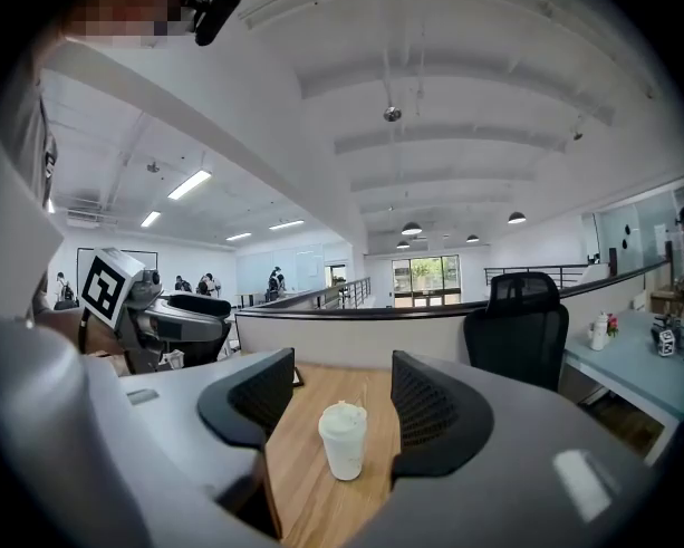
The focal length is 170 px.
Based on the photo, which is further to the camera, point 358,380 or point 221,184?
point 221,184

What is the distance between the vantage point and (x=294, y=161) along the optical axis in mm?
1625

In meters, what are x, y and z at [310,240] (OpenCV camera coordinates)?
(-1.137, -1.221, 5.963)

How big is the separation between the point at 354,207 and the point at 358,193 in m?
0.494

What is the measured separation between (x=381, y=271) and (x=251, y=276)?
521.4 centimetres

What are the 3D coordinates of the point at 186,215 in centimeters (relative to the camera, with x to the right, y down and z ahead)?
(-519.2, -192.8, 422.2)

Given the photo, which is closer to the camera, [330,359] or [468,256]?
[330,359]

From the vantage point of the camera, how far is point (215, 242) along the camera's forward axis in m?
5.425

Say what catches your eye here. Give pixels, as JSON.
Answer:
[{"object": "bottle", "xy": [342, 440]}]

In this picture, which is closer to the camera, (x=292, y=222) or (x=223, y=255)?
(x=292, y=222)

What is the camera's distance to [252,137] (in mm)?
996

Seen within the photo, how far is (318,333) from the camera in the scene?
0.840 metres

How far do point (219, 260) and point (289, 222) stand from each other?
332.9 cm

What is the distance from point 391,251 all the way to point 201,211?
712.7cm

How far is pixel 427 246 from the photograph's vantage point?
6.446 meters

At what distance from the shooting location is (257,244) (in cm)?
630.9

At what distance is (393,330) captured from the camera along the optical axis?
738mm

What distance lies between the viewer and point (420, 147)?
2.950 m
